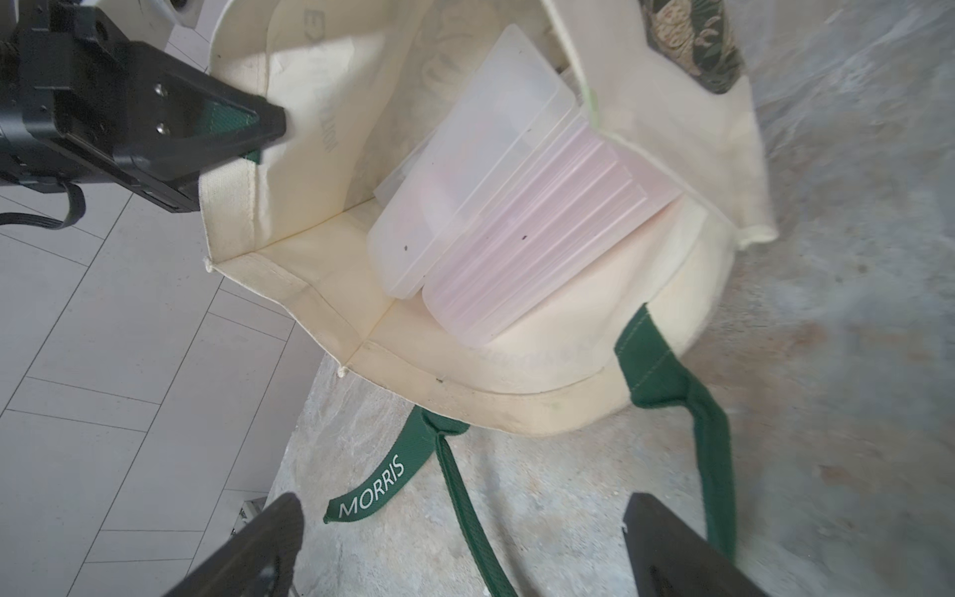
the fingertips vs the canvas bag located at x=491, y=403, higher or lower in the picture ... lower
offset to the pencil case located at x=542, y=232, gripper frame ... right by 5.2 cm, up by 3.0 cm, forward by 16.9 cm
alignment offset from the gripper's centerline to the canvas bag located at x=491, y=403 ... right by 1.8 cm, down by 8.6 cm
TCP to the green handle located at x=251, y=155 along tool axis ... 17.2 cm
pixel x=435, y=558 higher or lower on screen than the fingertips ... lower
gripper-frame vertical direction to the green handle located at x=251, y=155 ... up
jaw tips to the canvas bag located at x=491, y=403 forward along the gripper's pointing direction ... 13.9 cm
